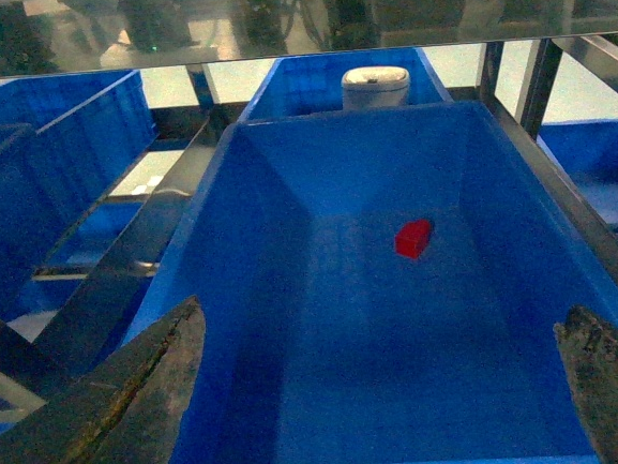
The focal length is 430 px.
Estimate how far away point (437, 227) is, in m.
0.65
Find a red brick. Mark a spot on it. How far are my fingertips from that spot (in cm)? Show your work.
Where the fingertips would meet: at (381, 312), depth ≈ 10.1 cm
Red brick: at (412, 237), depth ≈ 58.5 cm
Ahead = object depth - fingertip depth = 58.5 - 10.1 = 48.4 cm
Right of the fingertips ≈ 8.5 cm
Down from the fingertips ≈ 0.7 cm
Straight-line distance = √(ahead² + right² + down²) = √(48.4² + 8.5² + 0.7²) = 49.1 cm
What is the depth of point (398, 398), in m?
0.43
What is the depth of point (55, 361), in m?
0.47
